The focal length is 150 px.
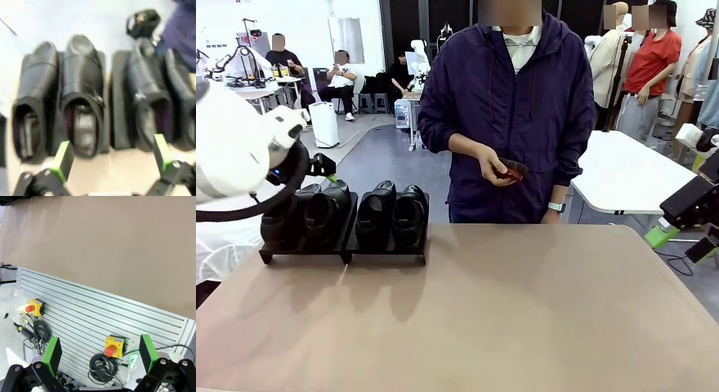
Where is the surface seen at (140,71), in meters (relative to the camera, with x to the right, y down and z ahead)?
(0.090, -0.057, 0.303)

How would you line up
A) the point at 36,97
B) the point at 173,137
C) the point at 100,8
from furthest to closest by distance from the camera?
the point at 100,8, the point at 173,137, the point at 36,97

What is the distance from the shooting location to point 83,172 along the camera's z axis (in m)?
0.367

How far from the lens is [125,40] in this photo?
159.8 cm

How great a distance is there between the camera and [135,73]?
1.012ft

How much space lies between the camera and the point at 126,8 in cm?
183.7

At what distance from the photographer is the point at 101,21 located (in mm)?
1700

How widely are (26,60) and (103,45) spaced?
1334 mm

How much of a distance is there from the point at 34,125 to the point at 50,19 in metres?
1.809

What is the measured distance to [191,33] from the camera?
44.9 cm

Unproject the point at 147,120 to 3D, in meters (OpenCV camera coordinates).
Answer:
(0.101, 0.047, 0.290)

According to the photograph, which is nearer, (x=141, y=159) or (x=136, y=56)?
(x=136, y=56)

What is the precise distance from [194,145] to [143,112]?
0.136 metres

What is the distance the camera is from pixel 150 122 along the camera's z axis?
0.978 feet

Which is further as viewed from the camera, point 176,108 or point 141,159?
point 141,159

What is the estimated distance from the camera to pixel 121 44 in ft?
5.161

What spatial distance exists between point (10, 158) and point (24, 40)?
5.148 ft

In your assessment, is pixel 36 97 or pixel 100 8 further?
pixel 100 8

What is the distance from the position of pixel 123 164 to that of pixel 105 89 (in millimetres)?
216

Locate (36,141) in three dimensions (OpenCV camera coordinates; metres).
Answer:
(-0.127, 0.089, 0.279)

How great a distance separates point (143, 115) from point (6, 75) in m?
0.688

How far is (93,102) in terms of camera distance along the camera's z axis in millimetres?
251

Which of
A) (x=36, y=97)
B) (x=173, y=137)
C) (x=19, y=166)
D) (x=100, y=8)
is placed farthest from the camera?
(x=100, y=8)
